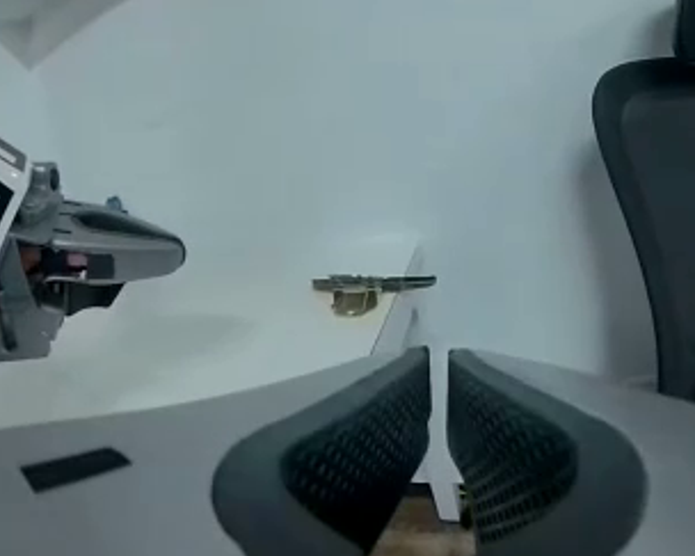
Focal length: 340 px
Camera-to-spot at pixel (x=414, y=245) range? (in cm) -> 61.3 cm
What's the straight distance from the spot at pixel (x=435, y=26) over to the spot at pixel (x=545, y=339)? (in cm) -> 61.2 cm
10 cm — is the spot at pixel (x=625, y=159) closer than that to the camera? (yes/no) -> no
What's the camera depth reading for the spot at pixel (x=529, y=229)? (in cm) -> 52.7 cm
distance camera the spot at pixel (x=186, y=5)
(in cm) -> 55.8 cm
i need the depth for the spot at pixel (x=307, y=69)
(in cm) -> 53.0 cm
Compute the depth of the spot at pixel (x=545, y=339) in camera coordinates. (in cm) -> 62.3 cm
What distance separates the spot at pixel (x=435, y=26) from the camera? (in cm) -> 42.2 cm
